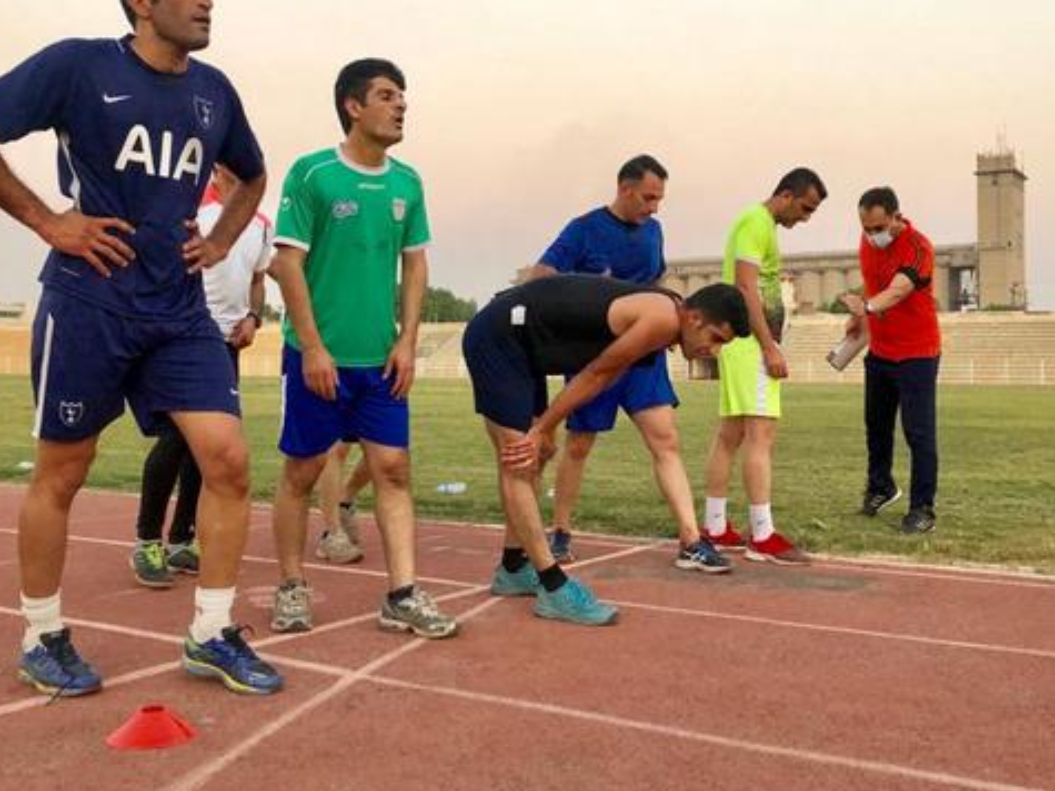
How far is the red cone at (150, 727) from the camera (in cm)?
315.4
